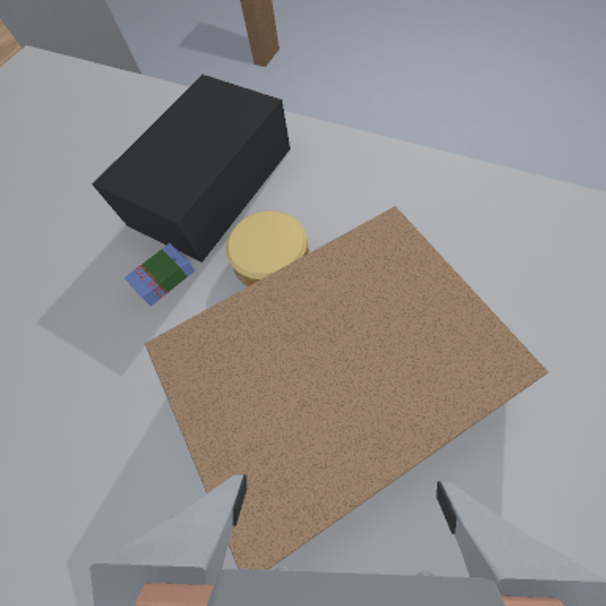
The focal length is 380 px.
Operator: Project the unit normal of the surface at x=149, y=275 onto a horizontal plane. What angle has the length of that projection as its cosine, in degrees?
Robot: 90
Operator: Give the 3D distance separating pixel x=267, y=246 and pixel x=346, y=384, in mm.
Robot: 176
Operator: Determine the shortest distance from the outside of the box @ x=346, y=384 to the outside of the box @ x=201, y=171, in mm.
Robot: 104
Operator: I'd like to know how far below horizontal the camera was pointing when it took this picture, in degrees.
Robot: 64
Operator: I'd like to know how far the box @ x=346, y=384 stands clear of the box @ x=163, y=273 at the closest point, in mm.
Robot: 84
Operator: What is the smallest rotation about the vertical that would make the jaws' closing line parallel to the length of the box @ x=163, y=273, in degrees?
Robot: 47
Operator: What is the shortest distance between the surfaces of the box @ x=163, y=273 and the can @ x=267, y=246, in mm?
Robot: 43
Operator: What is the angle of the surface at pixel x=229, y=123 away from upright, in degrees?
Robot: 90
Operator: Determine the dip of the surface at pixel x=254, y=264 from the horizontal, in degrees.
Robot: 1
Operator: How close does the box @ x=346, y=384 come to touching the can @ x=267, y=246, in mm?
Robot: 22
